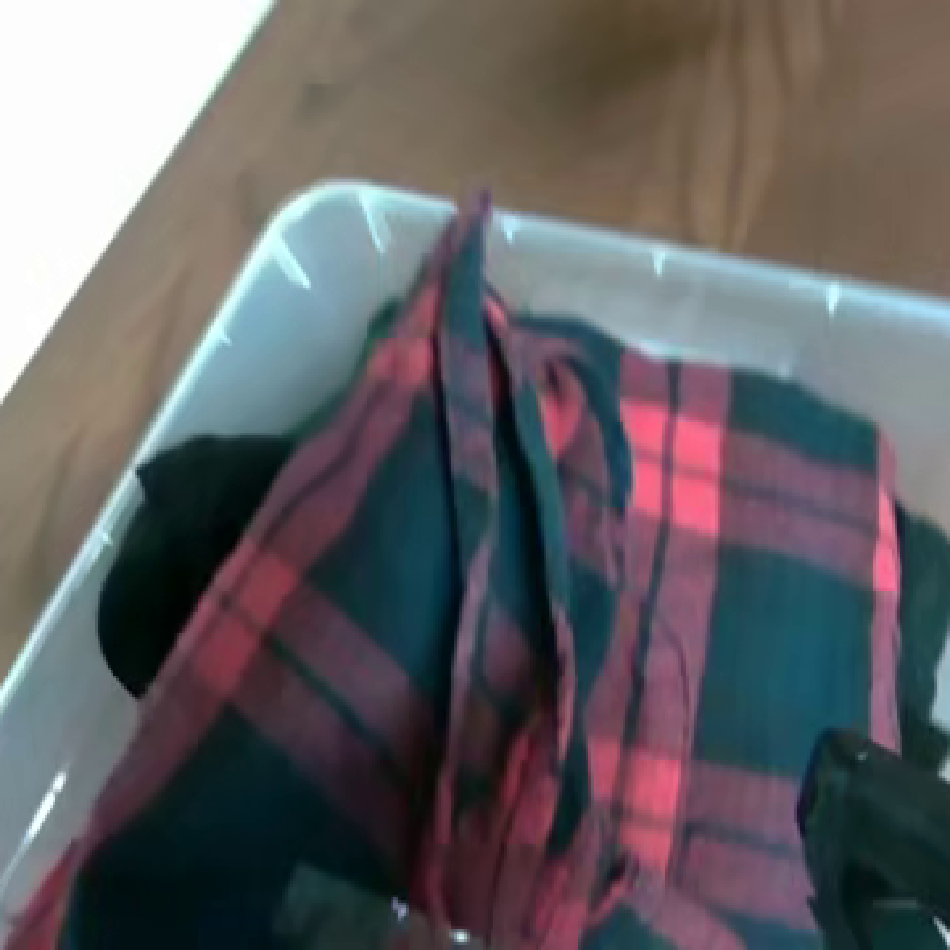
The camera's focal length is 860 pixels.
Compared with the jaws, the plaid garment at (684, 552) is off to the right.
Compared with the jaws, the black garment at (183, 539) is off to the left.
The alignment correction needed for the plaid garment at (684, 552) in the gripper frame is 7.8 centimetres to the right and 3.7 centimetres down.
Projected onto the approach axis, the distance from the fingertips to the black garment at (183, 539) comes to 15.6 centimetres.
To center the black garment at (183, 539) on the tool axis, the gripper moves 5.7 centimetres to the left and 6.0 centimetres down.
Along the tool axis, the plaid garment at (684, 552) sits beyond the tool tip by 11.0 centimetres.
